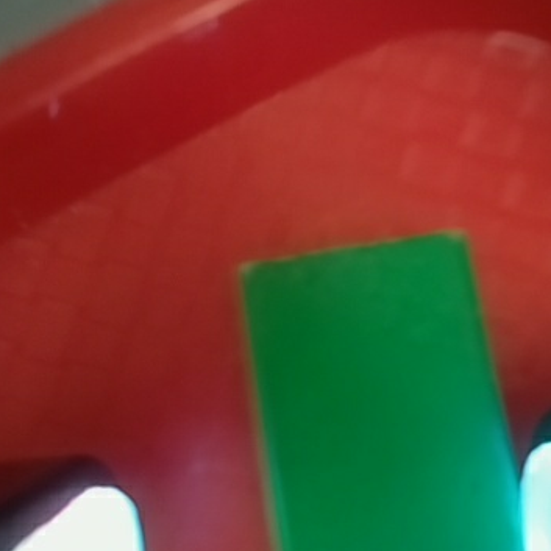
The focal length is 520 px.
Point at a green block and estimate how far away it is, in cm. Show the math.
Position in the image: (386, 437)
Opposite edges: (268, 488), (510, 448)
Size in the image = √((510 − 268)² + (488 − 448)²) = 245 px
Actual size ≈ 2.8 cm
Depth = focal length × actual size ÷ size in the image = 520 × 2.8 ÷ 245 = 5.9 cm
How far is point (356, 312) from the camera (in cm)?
6.1
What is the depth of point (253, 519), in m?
0.072
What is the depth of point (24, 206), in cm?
7.5
